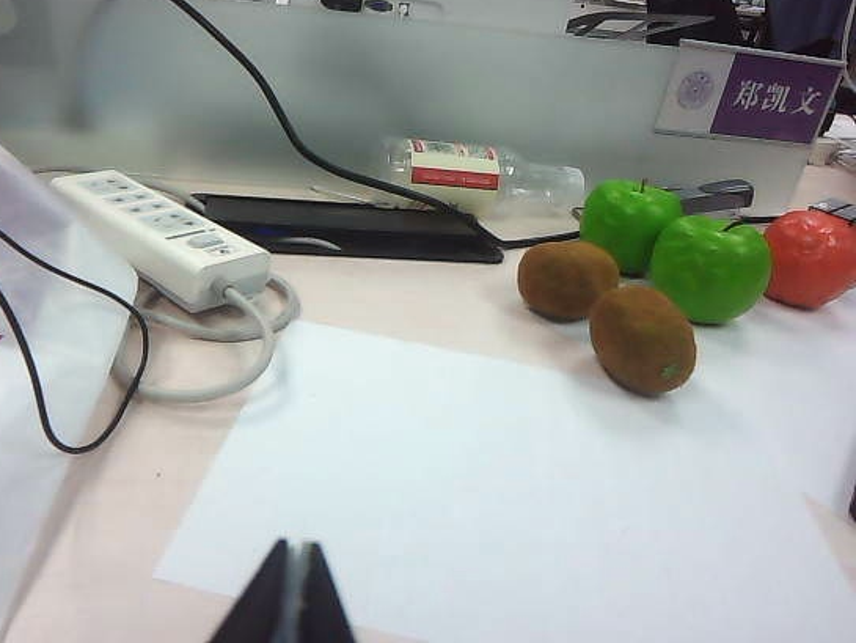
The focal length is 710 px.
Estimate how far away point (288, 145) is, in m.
0.67
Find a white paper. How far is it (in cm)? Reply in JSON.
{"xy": [487, 500], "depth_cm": 34.4}
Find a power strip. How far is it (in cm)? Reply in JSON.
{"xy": [181, 250], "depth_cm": 44.5}
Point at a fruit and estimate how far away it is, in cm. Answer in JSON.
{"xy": [564, 277], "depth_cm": 48.9}
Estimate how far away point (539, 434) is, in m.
0.39
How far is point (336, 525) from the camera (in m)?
0.32
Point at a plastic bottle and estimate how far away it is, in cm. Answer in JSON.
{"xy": [476, 178], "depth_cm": 64.2}
